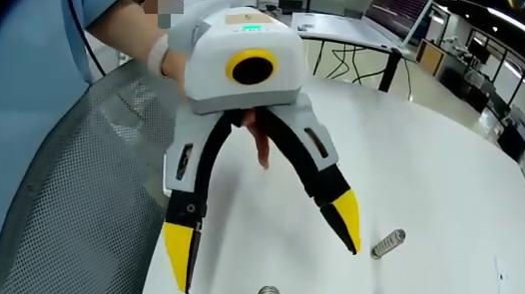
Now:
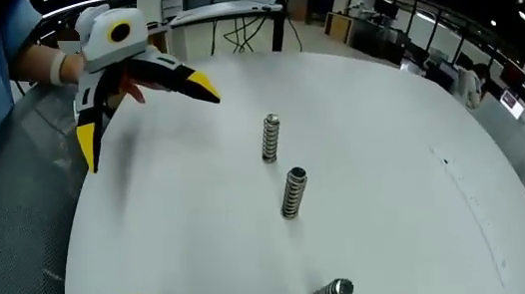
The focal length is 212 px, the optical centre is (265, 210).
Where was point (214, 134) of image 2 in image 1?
hidden
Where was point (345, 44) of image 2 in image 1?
[434, 77]
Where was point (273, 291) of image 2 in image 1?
out of view
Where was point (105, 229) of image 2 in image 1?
[196, 276]
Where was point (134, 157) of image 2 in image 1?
[236, 198]
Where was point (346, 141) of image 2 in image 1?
[436, 244]
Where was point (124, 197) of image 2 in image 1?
[222, 248]
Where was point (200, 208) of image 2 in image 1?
[302, 291]
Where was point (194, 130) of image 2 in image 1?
hidden
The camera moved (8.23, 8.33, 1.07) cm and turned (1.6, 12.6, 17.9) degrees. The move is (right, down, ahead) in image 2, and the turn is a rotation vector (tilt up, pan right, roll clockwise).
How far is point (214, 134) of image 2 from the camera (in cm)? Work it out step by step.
In image 1: hidden, so can't triangulate
Depth by eye ≈ 26.2 cm
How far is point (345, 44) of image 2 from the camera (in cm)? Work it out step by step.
In image 1: (434, 77)
Lens distortion: too large to triangulate
Depth by eye ≈ 330.7 cm
